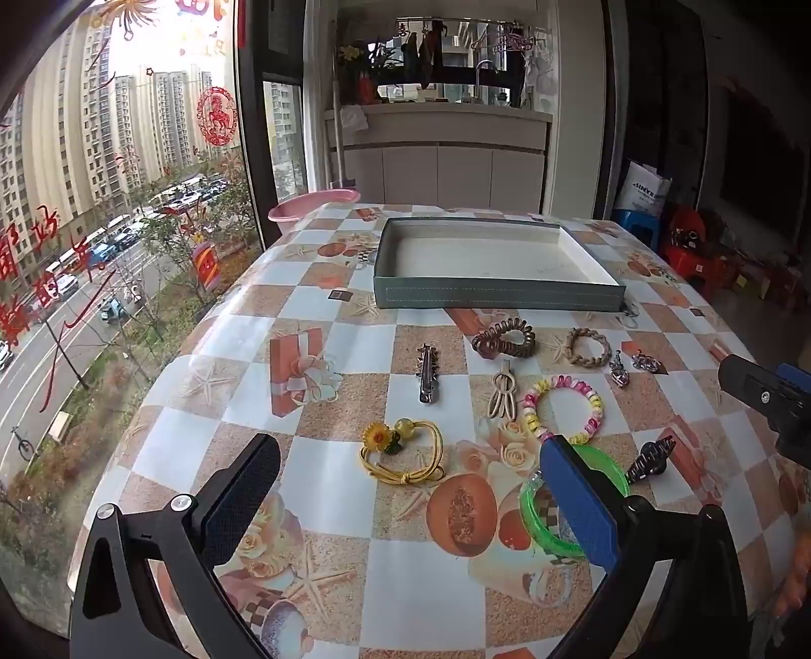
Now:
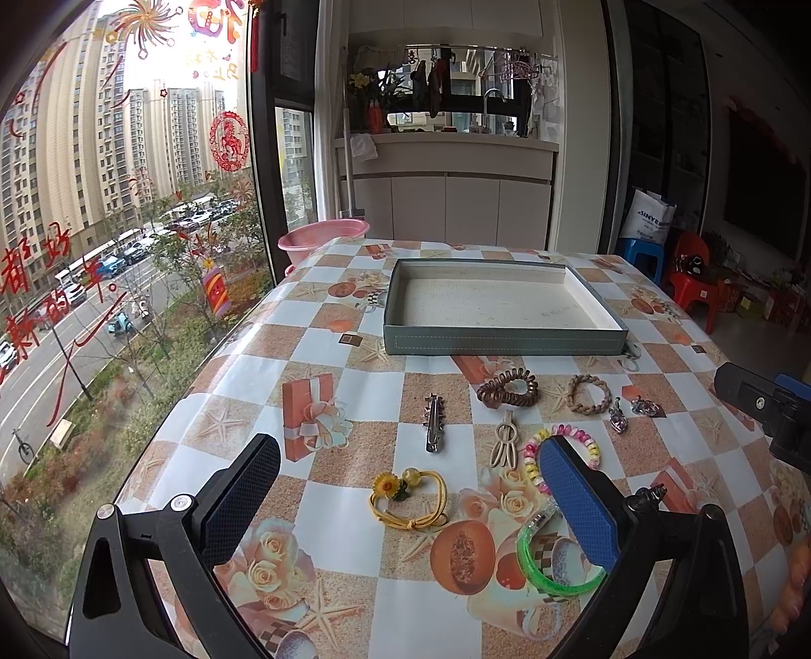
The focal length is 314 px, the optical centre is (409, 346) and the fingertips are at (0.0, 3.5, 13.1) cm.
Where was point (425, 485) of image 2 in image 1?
[419, 437]
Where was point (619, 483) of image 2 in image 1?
[623, 441]
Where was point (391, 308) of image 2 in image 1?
[381, 262]
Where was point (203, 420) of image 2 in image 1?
[189, 381]
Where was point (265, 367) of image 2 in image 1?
[253, 325]
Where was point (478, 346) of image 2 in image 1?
[472, 298]
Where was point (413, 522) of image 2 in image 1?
[407, 476]
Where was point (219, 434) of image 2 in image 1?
[205, 393]
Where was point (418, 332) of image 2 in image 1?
[410, 283]
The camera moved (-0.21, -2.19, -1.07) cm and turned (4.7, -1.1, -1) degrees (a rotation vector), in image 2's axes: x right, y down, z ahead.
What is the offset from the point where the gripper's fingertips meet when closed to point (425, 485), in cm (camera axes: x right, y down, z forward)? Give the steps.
Same point in image 1: (419, 437)
Lens distortion: too large to triangulate
Depth by eye ≈ 21.1 cm
Right of the camera ≈ 1.2 cm
Down from the camera ≈ 10.0 cm
Offset = (right, down, depth) − fingertips = (1.2, 10.0, 21.1) − (0.0, 3.5, 13.1) = (1.2, 6.5, 8.0) cm
Between the fingers? no
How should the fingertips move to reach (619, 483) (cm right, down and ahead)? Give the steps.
Same point in image 1: (623, 441)
Lens distortion: too large to triangulate
Depth by eye ≈ 19.1 cm
Right of the camera ≈ 16.7 cm
Down from the camera ≈ 10.9 cm
Offset = (right, down, depth) − fingertips = (16.7, 10.9, 19.1) − (0.0, 3.5, 13.1) = (16.7, 7.4, 6.0) cm
Between the fingers? no
